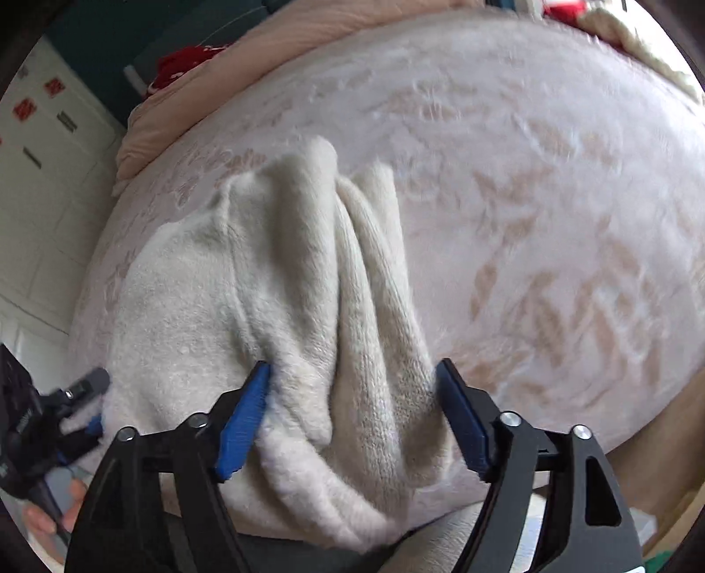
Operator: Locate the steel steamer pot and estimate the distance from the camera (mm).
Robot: I can't answer that: there isn't a steel steamer pot in the photo.
Operator: the surface at <285, 179> or the surface at <335, 286> nearer to camera
Robot: The surface at <335, 286>.
Operator: How do the surface at <434, 255> and the surface at <357, 342> compare, which is closer to the camera?
Robot: The surface at <357, 342>.
Operator: Point to a cream fleecy knit garment, then give the depth in mm.
Robot: <273, 282>, 138 millimetres
